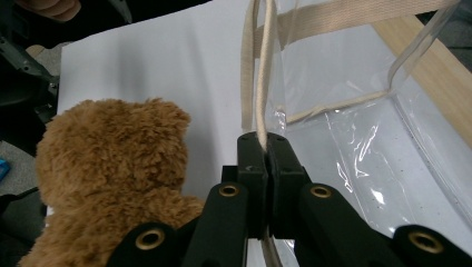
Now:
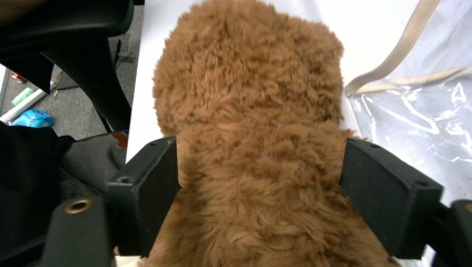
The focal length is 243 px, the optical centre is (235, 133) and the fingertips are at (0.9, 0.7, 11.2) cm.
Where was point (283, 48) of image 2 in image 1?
[109, 150]
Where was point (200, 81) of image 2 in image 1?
[56, 180]
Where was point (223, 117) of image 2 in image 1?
[68, 206]
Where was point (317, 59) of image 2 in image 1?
[143, 147]
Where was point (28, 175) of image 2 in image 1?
out of view
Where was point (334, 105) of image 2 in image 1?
[168, 172]
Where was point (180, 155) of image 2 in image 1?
[43, 235]
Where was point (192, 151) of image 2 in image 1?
[48, 233]
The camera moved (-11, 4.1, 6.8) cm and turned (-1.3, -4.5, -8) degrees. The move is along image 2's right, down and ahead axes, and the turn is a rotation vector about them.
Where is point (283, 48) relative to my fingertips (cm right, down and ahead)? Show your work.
Same point in image 1: (109, 150)
Lens distortion: small
With the camera's turn undone = (109, 150) rotated by (1.3, 4.5, 8) degrees = (132, 128)
Parallax in x = 132 − 283 = -151 px
Pixels from centre = 132 − 235 = -103 px
Depth = (focal length × move right − pixels from centre × move ahead) ÷ parallax = (243 × (-11) − (-103) × 6.8) ÷ (-151) = (-2673 − (-700.4)) ÷ (-151) = -1972.6 ÷ (-151) = 13.1 cm
Right of the camera = (x − centre x) × depth ÷ focal length = (283 − 235) × 13.1 ÷ 243 = 2.6 cm
Down from the camera = (y − centre y) × depth ÷ focal length = (48 − 133) × 13.1 ÷ 243 = -4.6 cm
From the fingertips = (right, down, depth) − fingertips = (2.6, -4.6, 13.1) − (0.9, 0.7, 11.2) = (1.7, -5.3, 1.9) cm
Between the fingers? no
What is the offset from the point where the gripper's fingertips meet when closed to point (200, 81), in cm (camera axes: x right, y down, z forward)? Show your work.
Same point in image 1: (56, 180)
Lens distortion: small
With the camera's turn undone = (56, 180) rotated by (1.3, 4.5, 8) degrees = (80, 149)
Parallax in x = 80 − 200 = -120 px
Pixels from centre = 80 − 235 = -155 px
Depth = (focal length × move right − pixels from centre × move ahead) ÷ parallax = (243 × (-11) − (-155) × 6.8) ÷ (-120) = (-2673 − (-1054)) ÷ (-120) = -1619 ÷ (-120) = 13.5 cm
Right of the camera = (x − centre x) × depth ÷ focal length = (200 − 235) × 13.5 ÷ 243 = -1.9 cm
Down from the camera = (y − centre y) × depth ÷ focal length = (81 − 133) × 13.5 ÷ 243 = -2.9 cm
From the fingertips = (right, down, depth) − fingertips = (-1.9, -2.9, 13.5) − (0.9, 0.7, 11.2) = (-2.8, -3.6, 2.3) cm
Between the fingers? no
